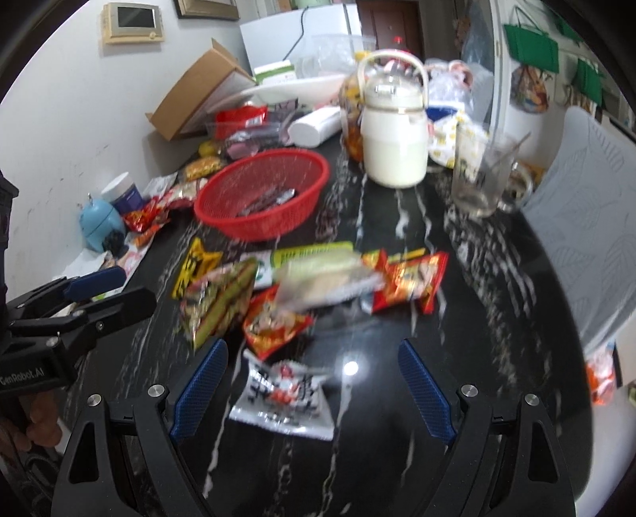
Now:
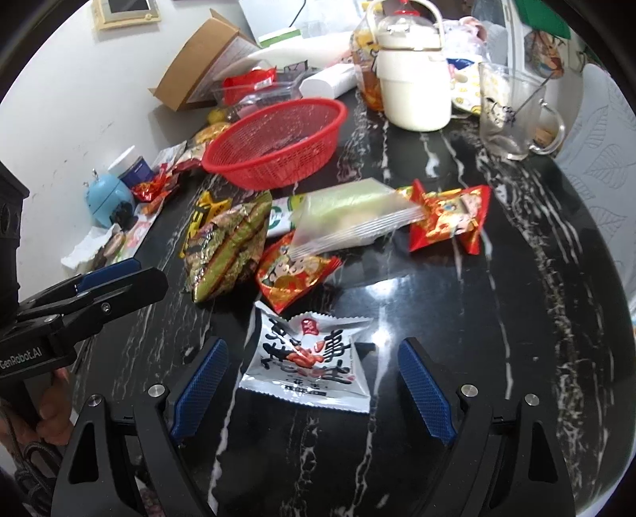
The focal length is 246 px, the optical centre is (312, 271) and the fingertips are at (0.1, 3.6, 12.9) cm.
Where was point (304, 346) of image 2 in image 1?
[282, 387]
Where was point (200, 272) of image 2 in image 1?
[197, 323]
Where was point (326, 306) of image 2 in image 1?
[300, 353]
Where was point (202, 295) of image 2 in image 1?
[199, 342]
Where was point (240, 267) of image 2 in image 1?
[230, 319]
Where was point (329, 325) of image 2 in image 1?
[302, 372]
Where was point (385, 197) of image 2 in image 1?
[353, 266]
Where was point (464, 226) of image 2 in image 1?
[419, 293]
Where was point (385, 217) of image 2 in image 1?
[351, 285]
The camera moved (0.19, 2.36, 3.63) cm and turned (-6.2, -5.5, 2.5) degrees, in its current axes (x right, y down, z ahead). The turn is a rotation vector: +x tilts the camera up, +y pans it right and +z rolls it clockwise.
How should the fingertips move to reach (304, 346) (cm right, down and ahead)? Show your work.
In image 1: (282, 387)
Lens distortion: too large to triangulate
Depth ≈ 12.9 cm
Right of the camera = (x - centre x) * depth / focal length = (304 - 312) * 12.9 / 246 = -0.4 cm
Down from the camera = (y - centre y) * depth / focal length = (346 - 271) * 12.9 / 246 = 3.9 cm
Offset = (right, down, depth) - fingertips = (-0.4, 3.9, 12.9) - (0.1, 3.6, 12.9) = (-0.5, 0.3, 0.0) cm
Would the fingertips close on that exact spot? yes
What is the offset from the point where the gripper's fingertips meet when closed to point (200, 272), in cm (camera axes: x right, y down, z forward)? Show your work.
In image 1: (197, 323)
Lens distortion: too large to triangulate
Depth ≈ 14.2 cm
Right of the camera ≈ -7.0 cm
Down from the camera ≈ 0.0 cm
Offset = (right, down, depth) - fingertips = (-7.0, 0.0, 14.2) - (0.1, 3.6, 12.9) = (-7.1, -3.6, 1.3) cm
Would the fingertips close on that exact spot? no
